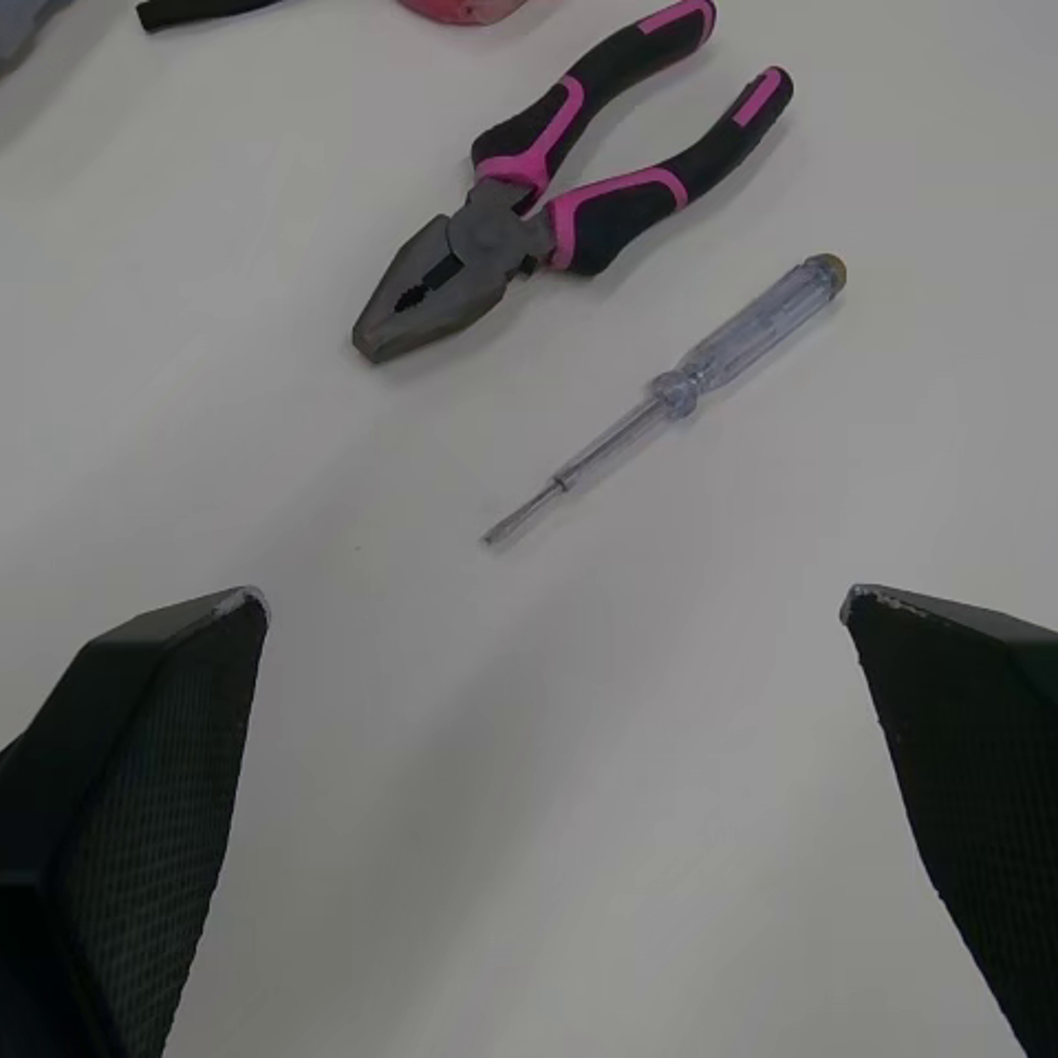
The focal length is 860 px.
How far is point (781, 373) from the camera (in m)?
0.241
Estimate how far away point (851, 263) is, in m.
0.256
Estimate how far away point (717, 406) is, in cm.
23.5
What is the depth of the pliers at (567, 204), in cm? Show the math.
Actual size ≈ 4.6 cm
Edges: (506, 124), (611, 260)
Size in the image = √((611 − 506)² + (260 − 124)²) = 172 px
Distance = focal length × actual size / size in the image = 860 × 4.6 / 172 = 23.0 cm
